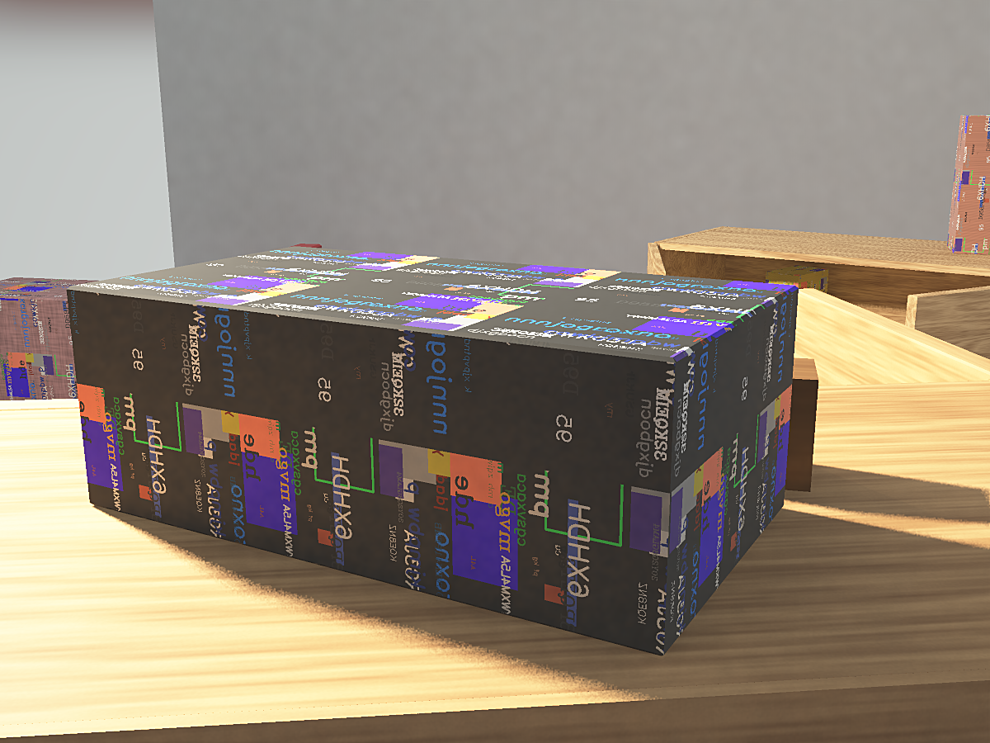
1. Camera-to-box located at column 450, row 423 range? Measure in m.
Somewhere near 0.221 m.
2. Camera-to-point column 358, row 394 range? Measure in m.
Somewhere near 0.232 m.
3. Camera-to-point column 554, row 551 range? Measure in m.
Somewhere near 0.215 m.
